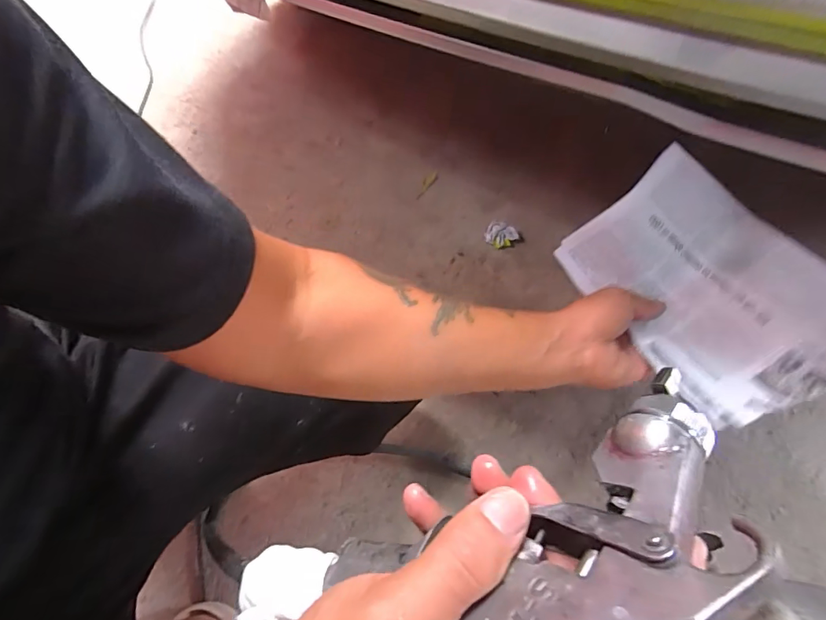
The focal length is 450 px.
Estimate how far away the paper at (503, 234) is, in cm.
85.6
